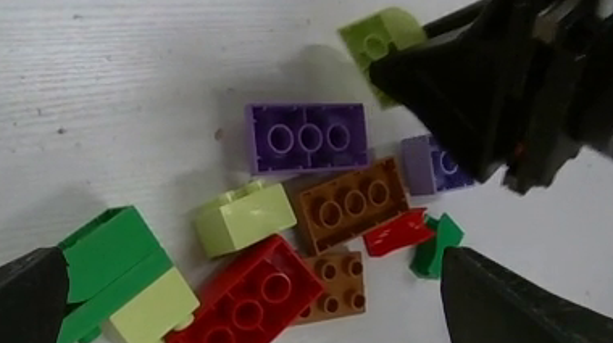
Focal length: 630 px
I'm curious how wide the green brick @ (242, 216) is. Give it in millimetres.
Roughly 23 millimetres
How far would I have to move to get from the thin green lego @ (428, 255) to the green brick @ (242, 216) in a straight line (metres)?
Roughly 0.126 metres
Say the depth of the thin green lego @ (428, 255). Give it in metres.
Roughly 0.338 metres
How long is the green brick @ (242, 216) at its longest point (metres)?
Roughly 0.043 metres
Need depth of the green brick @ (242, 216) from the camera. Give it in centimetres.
Roughly 25.9 centimetres
